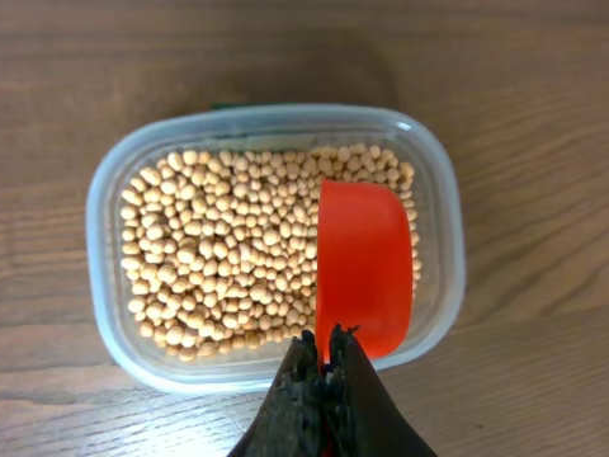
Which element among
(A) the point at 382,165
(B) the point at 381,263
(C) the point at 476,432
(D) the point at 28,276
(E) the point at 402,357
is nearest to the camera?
(B) the point at 381,263

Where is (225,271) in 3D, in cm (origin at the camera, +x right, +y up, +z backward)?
(-3.6, -1.9, -18.8)

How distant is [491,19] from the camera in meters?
0.268

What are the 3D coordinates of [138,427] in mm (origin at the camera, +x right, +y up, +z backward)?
(-94, -113, -236)

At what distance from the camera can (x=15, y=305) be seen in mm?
228

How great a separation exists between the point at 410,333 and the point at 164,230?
0.122 m

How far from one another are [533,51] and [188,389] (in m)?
0.293

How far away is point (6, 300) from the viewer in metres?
0.227

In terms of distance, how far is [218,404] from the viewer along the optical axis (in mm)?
243

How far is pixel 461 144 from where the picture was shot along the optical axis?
0.867ft

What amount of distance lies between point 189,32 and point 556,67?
0.241 m

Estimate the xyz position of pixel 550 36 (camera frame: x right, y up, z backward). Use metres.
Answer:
(0.167, 0.131, -0.273)

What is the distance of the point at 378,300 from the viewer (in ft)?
0.402

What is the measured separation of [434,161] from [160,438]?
0.214 meters

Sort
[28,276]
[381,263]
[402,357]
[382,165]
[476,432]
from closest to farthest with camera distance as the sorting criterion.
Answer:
[381,263], [402,357], [382,165], [28,276], [476,432]

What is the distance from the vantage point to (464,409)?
0.864 ft

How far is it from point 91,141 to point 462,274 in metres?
0.210

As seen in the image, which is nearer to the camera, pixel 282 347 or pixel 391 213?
pixel 391 213

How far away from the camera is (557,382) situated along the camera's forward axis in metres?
0.272

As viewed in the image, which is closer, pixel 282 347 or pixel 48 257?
pixel 282 347

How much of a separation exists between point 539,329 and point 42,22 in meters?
0.357

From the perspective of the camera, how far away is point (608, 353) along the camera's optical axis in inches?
10.94

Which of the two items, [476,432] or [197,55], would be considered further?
[476,432]
